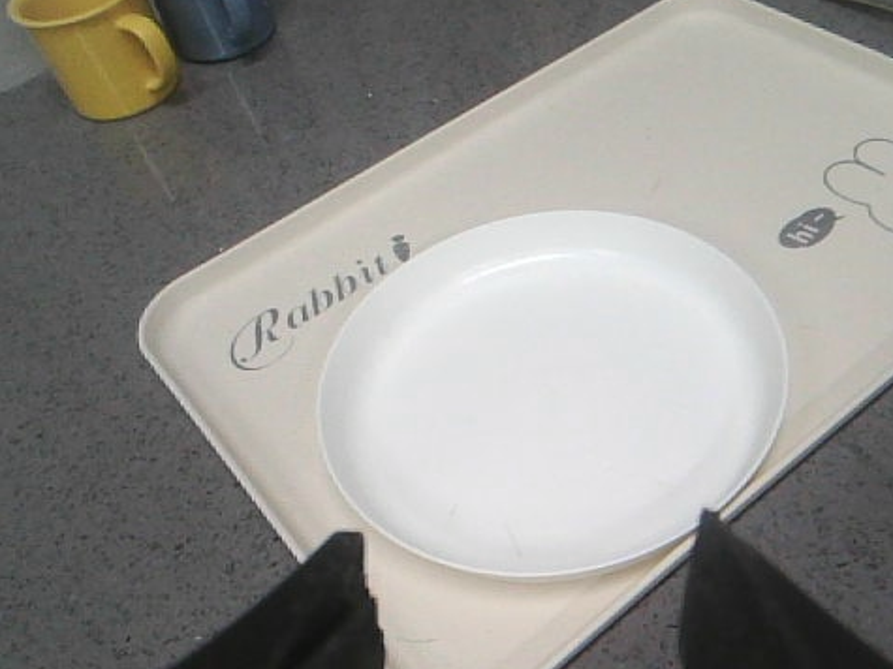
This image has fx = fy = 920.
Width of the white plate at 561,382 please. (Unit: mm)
That'd be about 180 mm.

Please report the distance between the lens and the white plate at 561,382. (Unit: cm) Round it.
The depth is 38 cm.

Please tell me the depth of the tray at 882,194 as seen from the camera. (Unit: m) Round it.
The tray at 882,194 sits about 0.42 m away.

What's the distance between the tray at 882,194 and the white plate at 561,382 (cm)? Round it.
Close to 18 cm.

